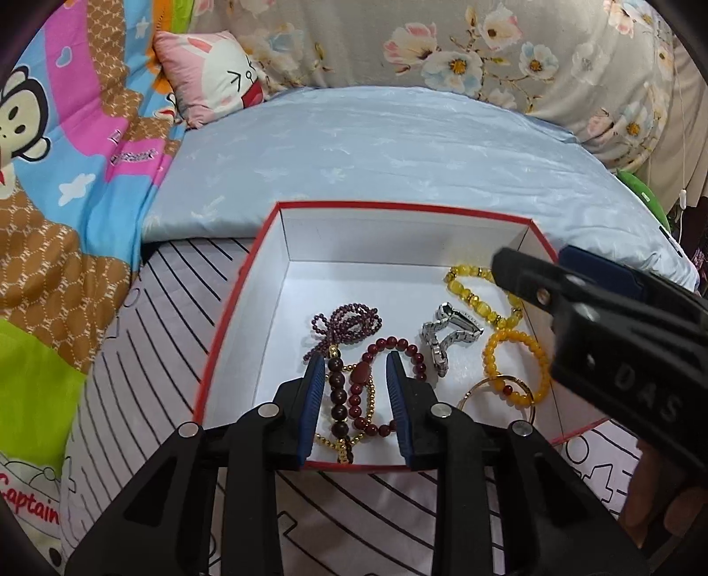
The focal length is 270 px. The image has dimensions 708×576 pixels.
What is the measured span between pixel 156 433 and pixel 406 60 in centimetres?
107.6

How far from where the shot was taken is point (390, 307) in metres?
0.22

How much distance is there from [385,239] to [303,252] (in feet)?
0.24

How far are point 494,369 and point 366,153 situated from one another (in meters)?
0.32

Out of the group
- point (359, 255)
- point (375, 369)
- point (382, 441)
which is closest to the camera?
point (382, 441)

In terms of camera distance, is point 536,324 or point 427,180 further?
point 427,180

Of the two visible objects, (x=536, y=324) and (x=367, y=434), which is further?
(x=536, y=324)

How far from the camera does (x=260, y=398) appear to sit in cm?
16.2

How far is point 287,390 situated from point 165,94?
77.4 centimetres

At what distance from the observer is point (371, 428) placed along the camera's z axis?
14.8 centimetres

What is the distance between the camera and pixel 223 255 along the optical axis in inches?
10.13

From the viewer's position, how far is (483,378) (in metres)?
0.17

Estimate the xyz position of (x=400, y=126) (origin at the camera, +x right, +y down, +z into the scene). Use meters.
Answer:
(0.095, -0.330, 0.482)

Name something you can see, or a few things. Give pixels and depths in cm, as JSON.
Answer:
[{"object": "red box", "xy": [248, 284], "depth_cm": 15.8}]

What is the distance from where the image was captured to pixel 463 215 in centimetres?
20.8

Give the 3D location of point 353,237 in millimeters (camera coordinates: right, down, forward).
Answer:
(-1, -43, 232)

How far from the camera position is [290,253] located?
0.24 meters

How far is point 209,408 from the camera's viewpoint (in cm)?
10.4
